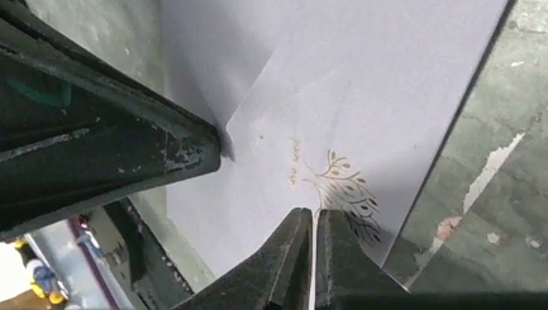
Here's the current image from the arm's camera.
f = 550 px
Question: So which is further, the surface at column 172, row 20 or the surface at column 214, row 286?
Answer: The surface at column 172, row 20

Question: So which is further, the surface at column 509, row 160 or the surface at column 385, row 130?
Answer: The surface at column 385, row 130

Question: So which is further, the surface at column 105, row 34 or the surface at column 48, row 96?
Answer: The surface at column 105, row 34

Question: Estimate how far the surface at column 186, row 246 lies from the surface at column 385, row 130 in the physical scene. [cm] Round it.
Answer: Roughly 17 cm

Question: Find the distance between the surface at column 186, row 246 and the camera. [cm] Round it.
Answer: Roughly 27 cm

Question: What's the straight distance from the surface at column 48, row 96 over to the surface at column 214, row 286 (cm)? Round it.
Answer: Roughly 10 cm

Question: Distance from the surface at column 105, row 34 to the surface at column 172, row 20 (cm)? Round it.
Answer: Roughly 7 cm

